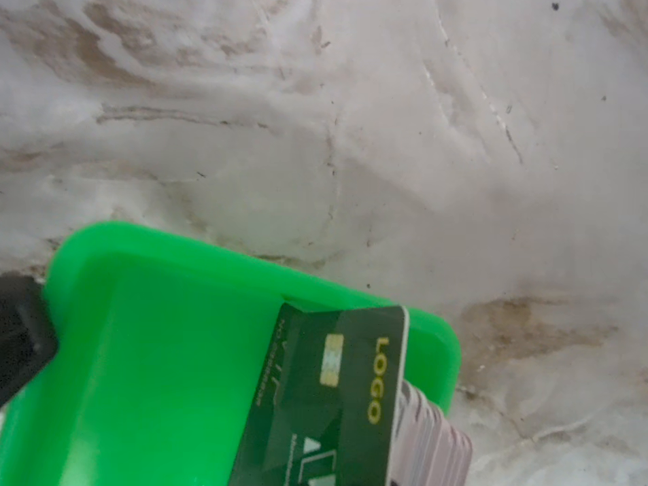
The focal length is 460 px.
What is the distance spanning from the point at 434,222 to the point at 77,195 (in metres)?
0.12

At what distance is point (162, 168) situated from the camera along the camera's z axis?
0.15 m

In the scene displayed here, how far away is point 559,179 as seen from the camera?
0.517ft

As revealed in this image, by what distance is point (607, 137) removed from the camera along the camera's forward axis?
0.522ft

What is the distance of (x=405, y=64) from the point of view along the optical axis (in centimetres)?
15.7

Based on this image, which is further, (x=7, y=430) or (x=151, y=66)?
(x=151, y=66)

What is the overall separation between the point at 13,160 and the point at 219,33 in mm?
75

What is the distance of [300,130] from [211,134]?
0.03 metres

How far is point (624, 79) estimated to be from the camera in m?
0.16

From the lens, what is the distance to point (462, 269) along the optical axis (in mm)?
155

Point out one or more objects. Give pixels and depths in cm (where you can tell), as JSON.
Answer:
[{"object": "dark card", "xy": [362, 422], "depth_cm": 8.3}, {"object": "small green tray", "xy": [141, 408]}, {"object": "credit cards", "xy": [440, 456]}]

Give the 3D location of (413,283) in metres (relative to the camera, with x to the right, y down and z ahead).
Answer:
(0.031, 0.013, 0.154)

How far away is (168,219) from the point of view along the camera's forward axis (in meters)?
0.15

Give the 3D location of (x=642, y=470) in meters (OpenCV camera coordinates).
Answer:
(0.113, 0.075, 0.155)

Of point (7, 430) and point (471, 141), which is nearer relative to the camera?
point (7, 430)

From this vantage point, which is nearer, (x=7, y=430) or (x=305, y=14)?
(x=7, y=430)

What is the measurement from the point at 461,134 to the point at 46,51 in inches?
5.43

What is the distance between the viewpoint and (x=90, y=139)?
151 millimetres
